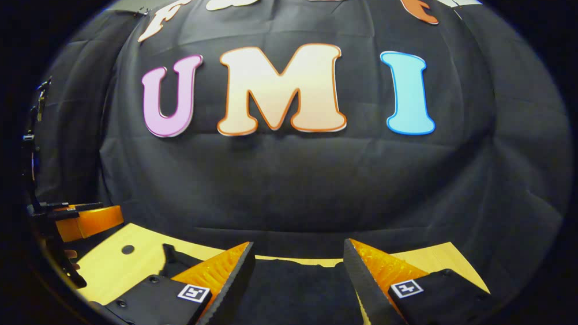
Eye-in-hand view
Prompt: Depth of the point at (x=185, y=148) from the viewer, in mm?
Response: 535

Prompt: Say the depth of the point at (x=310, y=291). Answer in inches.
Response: 10.9

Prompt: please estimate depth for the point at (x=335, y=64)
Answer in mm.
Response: 463

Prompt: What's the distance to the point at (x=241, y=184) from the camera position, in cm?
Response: 54.2

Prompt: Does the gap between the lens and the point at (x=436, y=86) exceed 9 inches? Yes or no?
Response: Yes

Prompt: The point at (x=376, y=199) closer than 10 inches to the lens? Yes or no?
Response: No

